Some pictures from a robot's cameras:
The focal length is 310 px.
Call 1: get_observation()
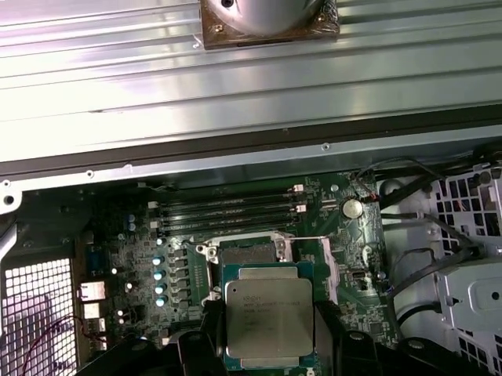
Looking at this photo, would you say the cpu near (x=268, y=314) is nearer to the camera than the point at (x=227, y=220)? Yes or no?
yes

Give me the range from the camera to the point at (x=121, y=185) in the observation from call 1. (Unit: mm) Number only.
275

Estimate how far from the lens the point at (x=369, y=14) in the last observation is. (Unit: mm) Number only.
357

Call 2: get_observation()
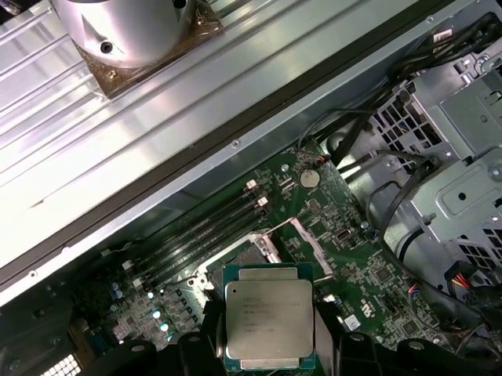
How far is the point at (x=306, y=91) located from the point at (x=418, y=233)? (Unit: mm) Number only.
224

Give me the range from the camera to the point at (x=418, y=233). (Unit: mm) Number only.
321

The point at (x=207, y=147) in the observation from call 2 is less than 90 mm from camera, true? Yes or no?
no

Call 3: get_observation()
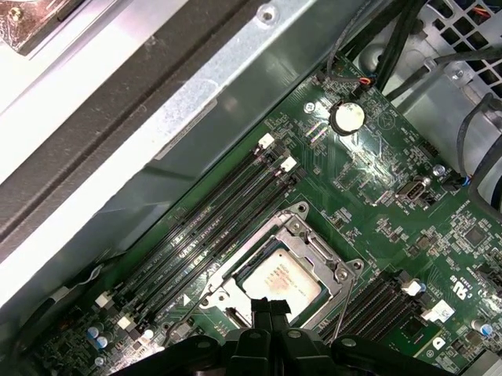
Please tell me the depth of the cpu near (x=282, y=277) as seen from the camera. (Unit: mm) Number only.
208

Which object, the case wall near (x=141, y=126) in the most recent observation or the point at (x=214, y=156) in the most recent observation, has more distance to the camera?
point at (x=214, y=156) in the most recent observation

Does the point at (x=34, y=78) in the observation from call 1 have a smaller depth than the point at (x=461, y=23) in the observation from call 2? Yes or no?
no

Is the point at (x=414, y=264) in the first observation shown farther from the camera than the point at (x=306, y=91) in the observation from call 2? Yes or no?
yes

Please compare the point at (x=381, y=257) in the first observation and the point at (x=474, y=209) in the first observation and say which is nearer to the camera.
point at (x=474, y=209) in the first observation

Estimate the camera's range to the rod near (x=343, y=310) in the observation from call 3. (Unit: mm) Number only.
215

